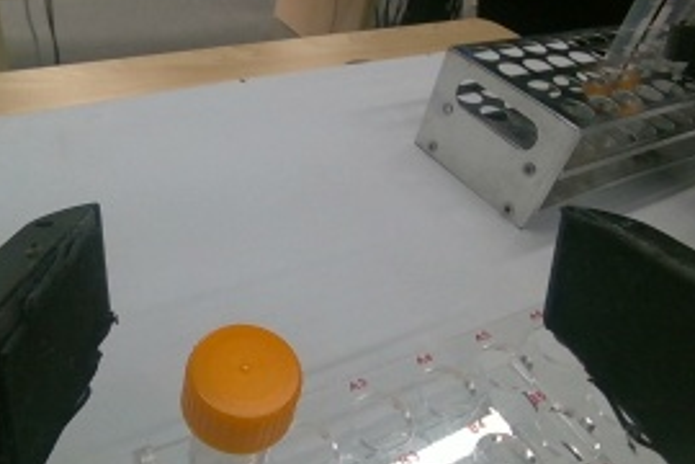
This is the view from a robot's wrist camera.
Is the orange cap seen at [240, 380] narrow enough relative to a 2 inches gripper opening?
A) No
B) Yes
B)
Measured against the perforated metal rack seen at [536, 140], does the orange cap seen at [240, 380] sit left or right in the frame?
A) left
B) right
A)
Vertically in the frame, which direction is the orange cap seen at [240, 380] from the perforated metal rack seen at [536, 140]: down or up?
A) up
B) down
B)
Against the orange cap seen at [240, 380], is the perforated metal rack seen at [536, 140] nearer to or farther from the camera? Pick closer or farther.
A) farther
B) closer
A)
